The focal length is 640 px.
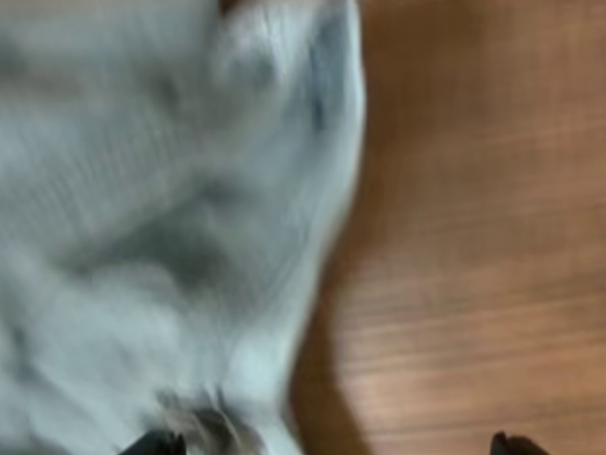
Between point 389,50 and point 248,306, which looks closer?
point 389,50

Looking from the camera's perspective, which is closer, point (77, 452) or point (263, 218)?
point (263, 218)

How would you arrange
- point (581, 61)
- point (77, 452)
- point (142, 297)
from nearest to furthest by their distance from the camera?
point (581, 61)
point (142, 297)
point (77, 452)

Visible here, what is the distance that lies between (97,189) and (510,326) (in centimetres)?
11.4

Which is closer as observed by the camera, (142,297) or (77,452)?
(142,297)

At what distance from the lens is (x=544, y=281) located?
145 millimetres

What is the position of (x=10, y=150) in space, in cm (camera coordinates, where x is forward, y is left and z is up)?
(18.1, 8.1, 2.2)

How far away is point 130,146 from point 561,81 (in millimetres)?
107

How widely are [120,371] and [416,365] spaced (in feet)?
0.278

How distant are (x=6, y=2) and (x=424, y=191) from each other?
0.121m

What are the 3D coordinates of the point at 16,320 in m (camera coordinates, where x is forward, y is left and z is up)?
(0.194, 0.085, -0.028)

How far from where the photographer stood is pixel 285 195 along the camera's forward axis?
158 millimetres

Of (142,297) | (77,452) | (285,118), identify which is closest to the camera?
(285,118)

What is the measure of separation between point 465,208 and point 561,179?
0.073 ft

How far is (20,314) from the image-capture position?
7.60 inches

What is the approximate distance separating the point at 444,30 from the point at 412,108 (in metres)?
0.018

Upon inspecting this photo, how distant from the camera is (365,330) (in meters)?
0.166

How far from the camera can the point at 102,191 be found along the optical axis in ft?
0.577

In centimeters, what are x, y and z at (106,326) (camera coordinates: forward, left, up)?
(18.3, 5.5, -2.8)

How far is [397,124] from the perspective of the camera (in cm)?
14.6

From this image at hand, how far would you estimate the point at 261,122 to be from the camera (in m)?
0.156

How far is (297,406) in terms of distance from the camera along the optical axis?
0.182 m

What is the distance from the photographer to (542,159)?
0.137 metres
